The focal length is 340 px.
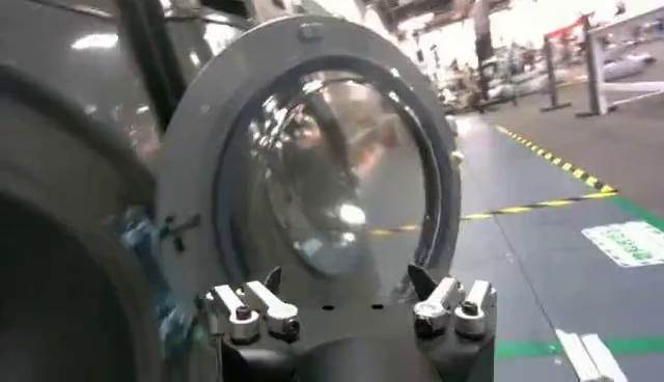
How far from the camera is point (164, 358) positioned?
1.219ft

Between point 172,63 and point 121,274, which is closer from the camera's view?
point 121,274

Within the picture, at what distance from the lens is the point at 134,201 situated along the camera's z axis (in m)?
0.367

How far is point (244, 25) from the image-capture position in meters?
0.591

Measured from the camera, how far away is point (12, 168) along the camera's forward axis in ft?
0.896

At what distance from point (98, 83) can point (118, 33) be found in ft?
0.248

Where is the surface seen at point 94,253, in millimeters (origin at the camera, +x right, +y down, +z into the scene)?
(-230, 56, 328)

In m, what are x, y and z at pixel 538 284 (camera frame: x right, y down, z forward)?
(0.665, 0.289, 1.098)

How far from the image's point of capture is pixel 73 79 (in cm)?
33.1

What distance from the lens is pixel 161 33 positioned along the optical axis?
1.576 ft

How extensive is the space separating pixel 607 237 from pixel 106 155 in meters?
1.558

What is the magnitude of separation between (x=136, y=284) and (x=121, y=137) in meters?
0.157

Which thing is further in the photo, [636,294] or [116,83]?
[636,294]

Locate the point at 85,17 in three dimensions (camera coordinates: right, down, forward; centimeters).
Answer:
(-25.8, -18.6, 35.4)

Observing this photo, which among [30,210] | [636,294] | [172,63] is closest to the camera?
[30,210]

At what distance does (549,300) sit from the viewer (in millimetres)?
1013

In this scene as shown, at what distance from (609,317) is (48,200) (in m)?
1.174

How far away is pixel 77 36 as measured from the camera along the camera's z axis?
1.130 ft

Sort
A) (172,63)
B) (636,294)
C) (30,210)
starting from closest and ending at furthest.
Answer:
(30,210), (172,63), (636,294)

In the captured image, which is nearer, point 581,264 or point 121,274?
point 121,274

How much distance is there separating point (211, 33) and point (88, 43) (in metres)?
0.217

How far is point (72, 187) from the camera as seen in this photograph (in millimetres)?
311

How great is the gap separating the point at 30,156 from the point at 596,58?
15.404ft
